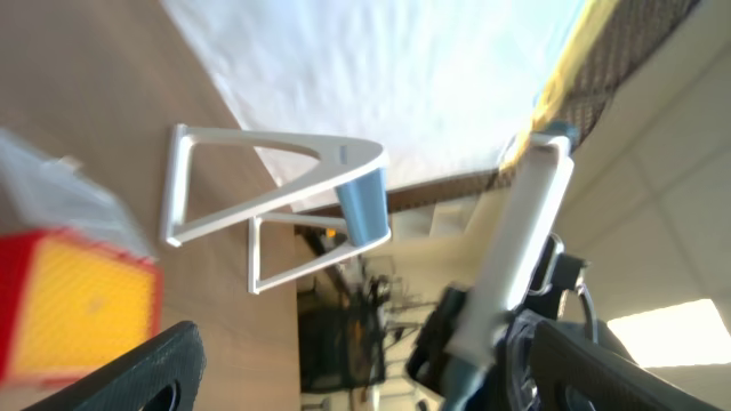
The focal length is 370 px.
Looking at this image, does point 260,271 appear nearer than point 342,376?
Yes

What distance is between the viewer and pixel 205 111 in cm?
60.6

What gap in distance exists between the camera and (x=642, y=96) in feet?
6.626

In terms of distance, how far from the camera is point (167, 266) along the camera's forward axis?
0.438 meters

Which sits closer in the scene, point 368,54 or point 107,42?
point 107,42

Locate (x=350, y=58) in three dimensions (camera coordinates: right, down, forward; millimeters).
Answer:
(-15, -268, 668)

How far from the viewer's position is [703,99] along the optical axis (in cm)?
175.6

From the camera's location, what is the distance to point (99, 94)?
36.0 centimetres

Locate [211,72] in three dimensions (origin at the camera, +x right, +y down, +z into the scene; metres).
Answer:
(-0.256, -0.235, 0.643)

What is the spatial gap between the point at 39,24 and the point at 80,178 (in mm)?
128

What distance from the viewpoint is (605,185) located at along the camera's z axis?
2.372 m

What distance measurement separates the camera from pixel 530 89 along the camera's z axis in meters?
0.818

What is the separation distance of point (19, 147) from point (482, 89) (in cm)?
76.9

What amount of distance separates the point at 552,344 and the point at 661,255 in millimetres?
2581

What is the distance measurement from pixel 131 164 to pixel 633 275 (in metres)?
2.715

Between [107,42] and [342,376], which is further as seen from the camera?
[342,376]

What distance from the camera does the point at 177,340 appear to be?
88 mm
